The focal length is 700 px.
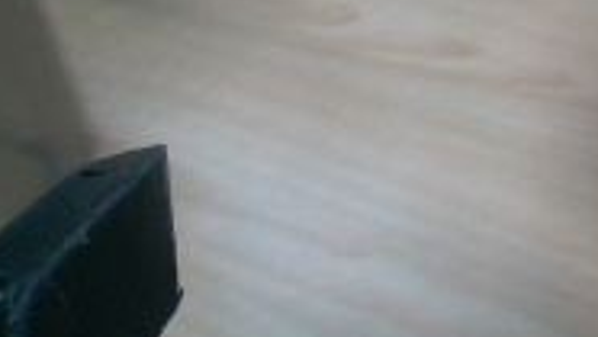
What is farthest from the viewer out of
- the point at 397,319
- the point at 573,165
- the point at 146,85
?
the point at 146,85

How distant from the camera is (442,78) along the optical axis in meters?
0.249

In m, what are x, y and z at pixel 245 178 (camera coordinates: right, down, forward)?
(-0.017, 0.003, 0.233)

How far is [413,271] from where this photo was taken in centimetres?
20.7

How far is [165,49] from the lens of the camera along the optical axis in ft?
0.895

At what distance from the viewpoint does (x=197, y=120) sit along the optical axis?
0.250 meters

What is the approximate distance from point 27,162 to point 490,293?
0.159 meters

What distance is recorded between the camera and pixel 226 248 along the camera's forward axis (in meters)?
0.219

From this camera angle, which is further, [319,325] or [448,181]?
[448,181]

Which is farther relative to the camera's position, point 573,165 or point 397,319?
point 573,165

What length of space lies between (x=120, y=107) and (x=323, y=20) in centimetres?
8.2

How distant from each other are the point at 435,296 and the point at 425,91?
0.261 feet

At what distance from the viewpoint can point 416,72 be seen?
0.252 meters

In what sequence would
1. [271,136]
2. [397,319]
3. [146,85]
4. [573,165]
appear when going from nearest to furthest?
[397,319] → [573,165] → [271,136] → [146,85]

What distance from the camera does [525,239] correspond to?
8.18 inches

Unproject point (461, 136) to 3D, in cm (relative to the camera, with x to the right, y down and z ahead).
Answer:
(5.5, -1.1, 23.3)

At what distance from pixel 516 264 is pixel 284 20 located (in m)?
0.133

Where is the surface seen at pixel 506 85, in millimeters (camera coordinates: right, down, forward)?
(75, -30, 244)

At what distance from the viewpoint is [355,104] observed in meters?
0.246

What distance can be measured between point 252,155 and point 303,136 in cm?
1.9

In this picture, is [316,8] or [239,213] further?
[316,8]

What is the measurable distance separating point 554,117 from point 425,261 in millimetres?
72

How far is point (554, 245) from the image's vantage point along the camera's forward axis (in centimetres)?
20.6
